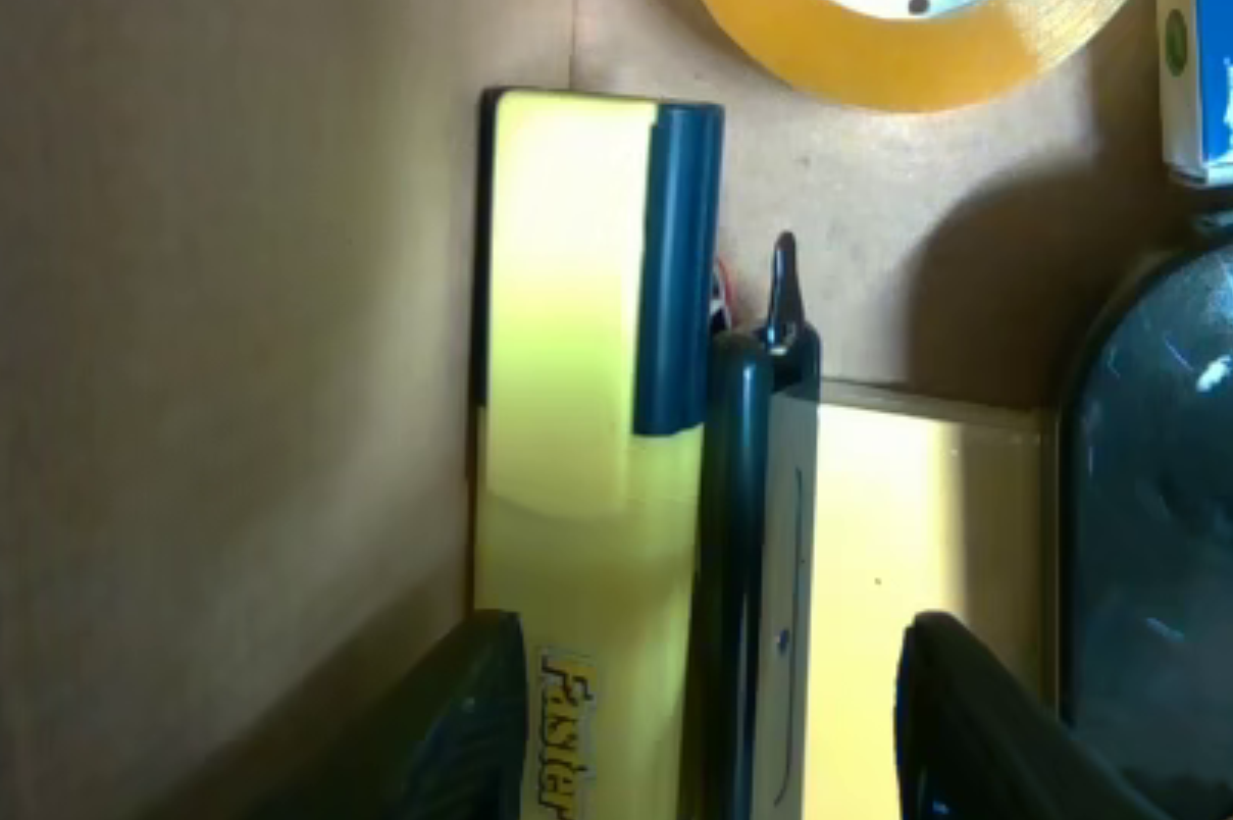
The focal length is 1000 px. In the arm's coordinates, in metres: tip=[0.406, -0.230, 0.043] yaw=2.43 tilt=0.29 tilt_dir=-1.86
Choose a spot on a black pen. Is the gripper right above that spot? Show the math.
Black pen: at (745, 497)
Going straight down, the gripper lands at: (713, 586)
Offset right in the picture ≈ 0.004 m
Offset up in the picture ≈ 0.010 m
Picture right, in the arm's axes = (cos(yaw), sin(yaw)) = (cos(2.43), sin(2.43)) = (-0.757, 0.653)
Picture up, in the arm's axes = (-sin(yaw), cos(yaw)) = (-0.653, -0.757)
Move = offset right × picture right + offset up × picture up = 0.004 × (-0.757, 0.653) + 0.010 × (-0.653, -0.757) = (-0.010, -0.005) m
Goal = tip + move = (0.406, -0.230) + (-0.010, -0.005) = (0.396, -0.235) m
Length of the move = √((-0.010)² + (-0.005)²) = 0.011 m
Lined up (within 0.02 m)? 0.011 < 0.02, so yes
